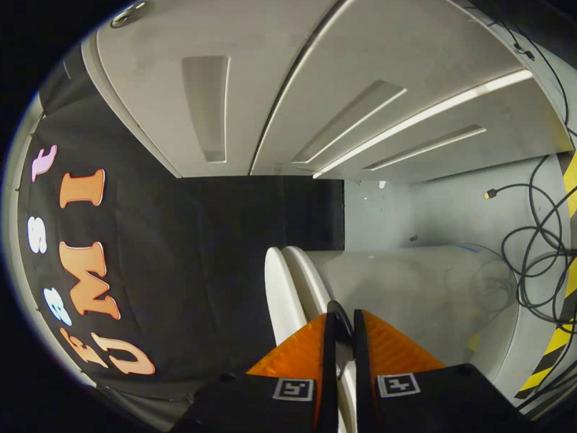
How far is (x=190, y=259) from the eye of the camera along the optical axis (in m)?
0.790

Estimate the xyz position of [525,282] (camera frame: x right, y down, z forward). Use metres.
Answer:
(0.344, 0.116, 0.199)

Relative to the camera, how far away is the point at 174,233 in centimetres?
76.0

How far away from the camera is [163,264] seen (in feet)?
2.461

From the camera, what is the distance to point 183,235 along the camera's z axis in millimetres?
772

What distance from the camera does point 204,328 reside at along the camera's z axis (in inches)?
32.26

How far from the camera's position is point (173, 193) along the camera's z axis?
2.439 ft

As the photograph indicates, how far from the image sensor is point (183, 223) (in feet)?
2.526

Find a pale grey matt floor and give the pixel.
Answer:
(448, 220)

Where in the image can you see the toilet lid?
(286, 291)

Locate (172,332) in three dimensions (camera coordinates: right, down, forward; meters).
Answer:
(-0.512, 0.522, 0.763)

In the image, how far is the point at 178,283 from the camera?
2.545 feet
